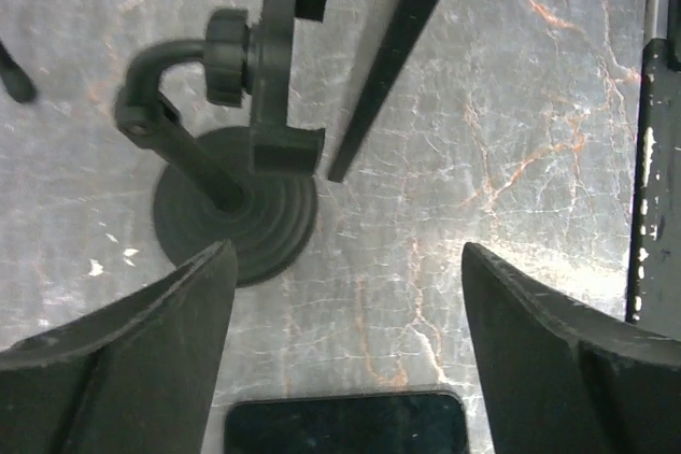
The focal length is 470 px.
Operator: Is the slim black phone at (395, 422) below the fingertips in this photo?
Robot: Yes.
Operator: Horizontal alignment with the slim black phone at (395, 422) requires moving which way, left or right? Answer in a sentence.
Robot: From the hand's current position, the slim black phone is to the right.
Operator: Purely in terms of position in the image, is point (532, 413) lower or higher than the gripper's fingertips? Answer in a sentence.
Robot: Point (532, 413) is lower in the image.
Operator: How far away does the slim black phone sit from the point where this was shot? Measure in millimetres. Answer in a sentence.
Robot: The picture puts the slim black phone at a depth of 279 millimeters.
